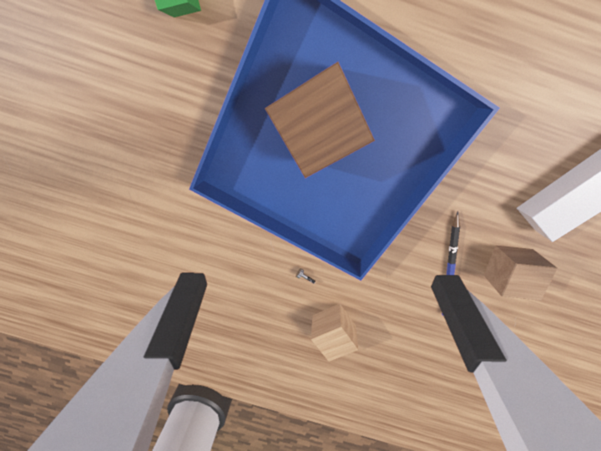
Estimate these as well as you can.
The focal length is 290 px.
**the depth at the bolt seen at <304, 276>? Report lengths in cm.**
33.5 cm from the camera.

**What depth does the camera see the tray seen at <366, 181> at? Report lengths in cm.**
Estimated at 28.9 cm.

**Distance of the tray seen at <366, 181> relative to the block seen at <320, 121>? Report lengths in cm.**
Close to 9.6 cm.

**As seen in the photo, which lies farther from the camera: the block seen at <320, 121> or the pencil seen at <453, 245>?**
The pencil lies farther out.

**How far off is the bolt seen at <304, 276> from the spot at <287, 68>? Report lengths in cm.**
I get 20.9 cm.

